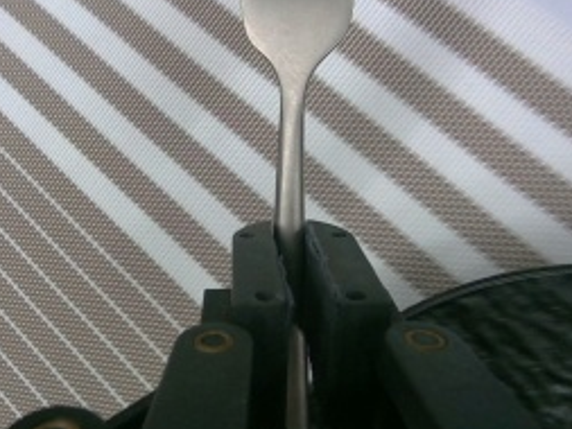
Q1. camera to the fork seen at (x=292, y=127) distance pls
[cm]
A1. Somewhere near 9.5 centimetres.

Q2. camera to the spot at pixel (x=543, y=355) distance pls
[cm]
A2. Somewhere near 14.6 centimetres.

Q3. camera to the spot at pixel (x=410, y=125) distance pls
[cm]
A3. Somewhere near 17.6 centimetres.

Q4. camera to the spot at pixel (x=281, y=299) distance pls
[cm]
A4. Somewhere near 7.3 centimetres.

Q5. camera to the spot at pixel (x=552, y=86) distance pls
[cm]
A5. Somewhere near 16.8 centimetres.

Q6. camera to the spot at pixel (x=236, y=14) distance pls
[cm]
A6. Somewhere near 19.2 centimetres.

